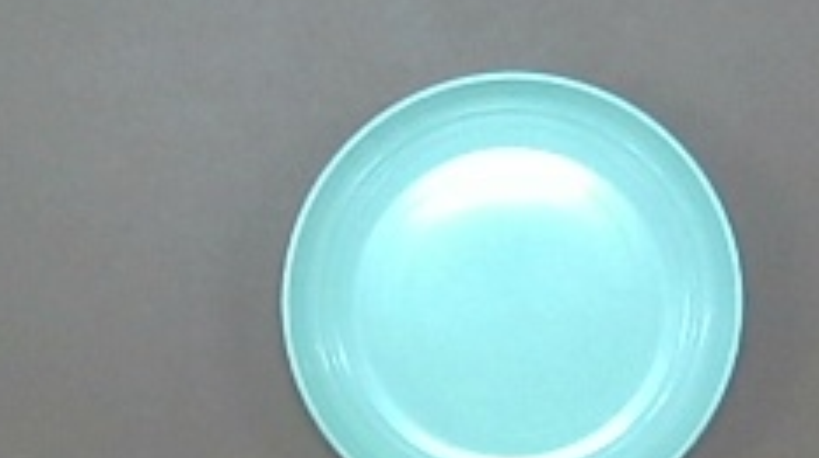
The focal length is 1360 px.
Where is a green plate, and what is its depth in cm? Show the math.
Location: (512, 274)
Opposite edges: (285, 302), (740, 302)
Size in the image = 740 - 285 = 455 px
True size ≈ 19.6 cm
Distance = focal length × true size / size in the image = 1360 × 19.6 / 455 = 58.6 cm
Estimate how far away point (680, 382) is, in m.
0.60
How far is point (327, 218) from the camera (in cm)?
58.3
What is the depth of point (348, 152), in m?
0.57
